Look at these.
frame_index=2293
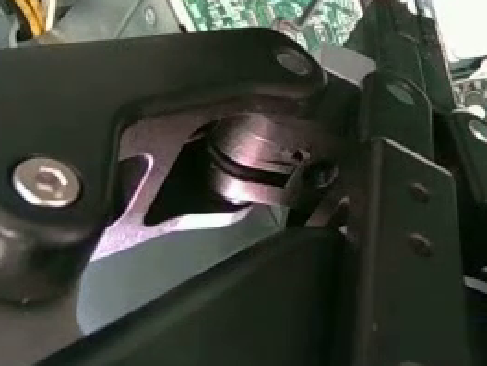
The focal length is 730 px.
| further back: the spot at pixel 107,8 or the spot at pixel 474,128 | the spot at pixel 107,8 |
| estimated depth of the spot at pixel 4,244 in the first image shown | 2.9 inches |
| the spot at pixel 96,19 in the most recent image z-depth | 8.4 inches |
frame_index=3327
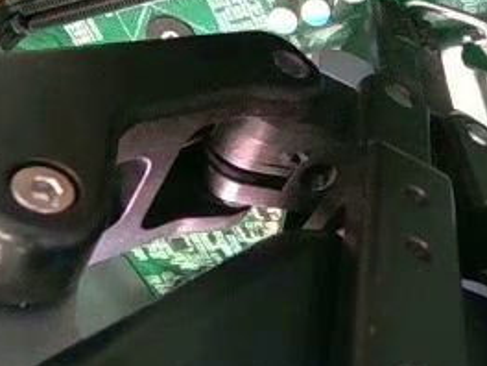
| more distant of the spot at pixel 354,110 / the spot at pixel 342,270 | the spot at pixel 354,110 |
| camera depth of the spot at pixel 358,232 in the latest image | 3.3 inches |
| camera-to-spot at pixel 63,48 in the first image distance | 3.8 inches |
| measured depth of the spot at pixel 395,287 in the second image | 3.0 inches |
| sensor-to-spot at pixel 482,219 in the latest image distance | 4.0 inches |
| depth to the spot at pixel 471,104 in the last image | 6.2 inches |
